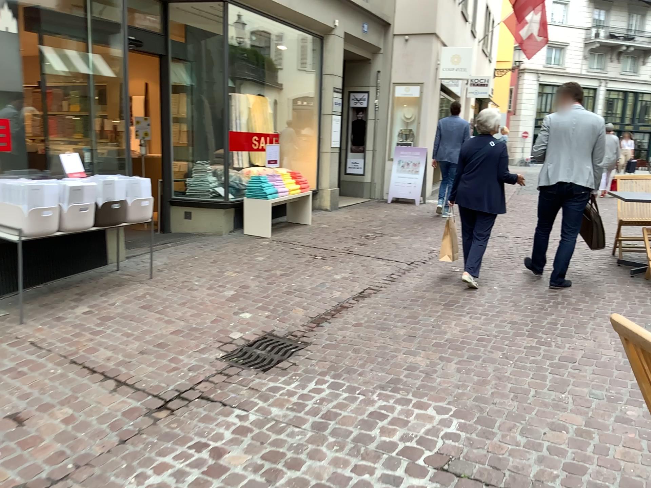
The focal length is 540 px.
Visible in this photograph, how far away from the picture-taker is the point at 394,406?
2.83 meters

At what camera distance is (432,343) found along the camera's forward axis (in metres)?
3.67

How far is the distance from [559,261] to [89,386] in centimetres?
389

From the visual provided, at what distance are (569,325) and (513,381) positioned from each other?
1.13 metres

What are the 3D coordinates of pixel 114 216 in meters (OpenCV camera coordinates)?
(-1.75, -0.24, 4.60)

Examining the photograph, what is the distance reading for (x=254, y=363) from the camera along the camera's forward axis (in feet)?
11.4

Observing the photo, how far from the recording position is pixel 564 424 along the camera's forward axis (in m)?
2.59

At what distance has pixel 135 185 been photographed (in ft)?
15.6

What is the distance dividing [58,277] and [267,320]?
80.6 inches

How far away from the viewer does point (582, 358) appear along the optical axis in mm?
3326

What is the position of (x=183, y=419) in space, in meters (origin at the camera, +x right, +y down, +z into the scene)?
(-0.71, 0.91, 2.81)

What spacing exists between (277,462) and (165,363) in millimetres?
1352

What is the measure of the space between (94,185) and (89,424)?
2.21 meters

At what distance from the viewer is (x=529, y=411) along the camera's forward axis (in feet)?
8.91

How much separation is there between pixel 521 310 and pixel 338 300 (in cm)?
149

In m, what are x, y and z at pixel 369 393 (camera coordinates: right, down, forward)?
(0.27, 0.83, 2.98)

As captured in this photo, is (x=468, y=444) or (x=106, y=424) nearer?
(x=468, y=444)

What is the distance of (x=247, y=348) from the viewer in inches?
146

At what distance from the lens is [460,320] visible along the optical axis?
4.10m
